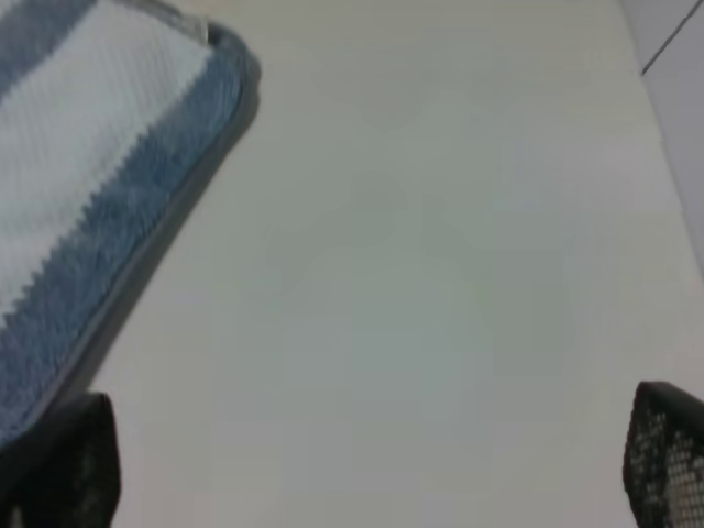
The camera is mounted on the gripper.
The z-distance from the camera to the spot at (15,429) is 34.1 centimetres.
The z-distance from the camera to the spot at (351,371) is 39.2 centimetres.
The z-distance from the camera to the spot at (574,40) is 54.8 centimetres.
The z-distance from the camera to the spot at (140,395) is 36.9 centimetres.
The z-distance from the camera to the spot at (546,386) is 40.4 centimetres.
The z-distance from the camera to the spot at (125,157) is 40.8 centimetres.
